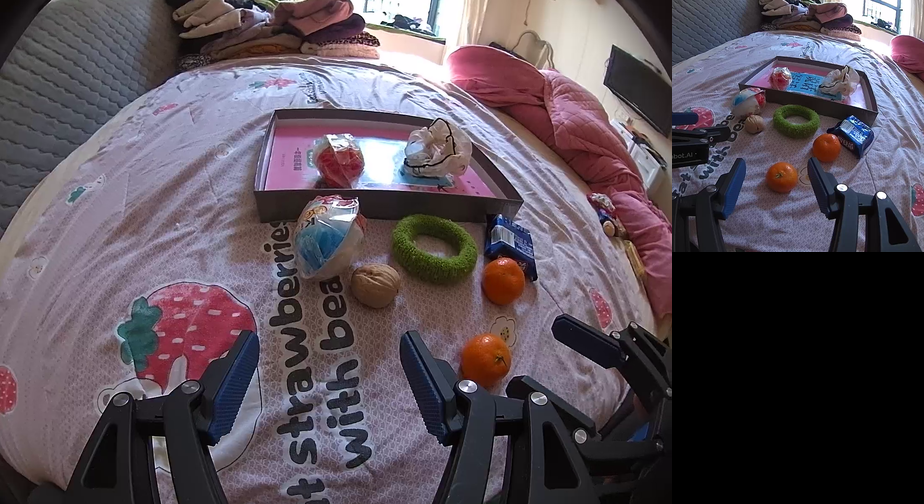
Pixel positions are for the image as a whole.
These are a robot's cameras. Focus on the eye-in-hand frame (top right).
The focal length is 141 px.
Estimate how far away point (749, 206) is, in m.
0.144
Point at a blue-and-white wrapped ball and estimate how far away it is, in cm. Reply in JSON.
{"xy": [748, 101], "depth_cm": 22.8}
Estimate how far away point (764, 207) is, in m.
0.145
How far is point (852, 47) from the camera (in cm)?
65.3
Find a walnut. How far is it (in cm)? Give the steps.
Pixel: (754, 124)
Endpoints: (744, 124), (765, 124)
Size in pixels = 765 - 744 = 21 px
True size ≈ 3.3 cm
Distance = focal length × true size / size in pixels = 141 × 3.3 / 21 = 22.2 cm
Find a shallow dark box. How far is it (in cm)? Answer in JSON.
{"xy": [825, 105], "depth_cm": 25.0}
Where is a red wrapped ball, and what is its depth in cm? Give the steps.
Pixel: (779, 78)
Endpoints: (770, 75), (791, 81)
Size in pixels = √((791 - 770)² + (81 - 75)²) = 22 px
True size ≈ 4.7 cm
Distance = focal length × true size / size in pixels = 141 × 4.7 / 22 = 30.1 cm
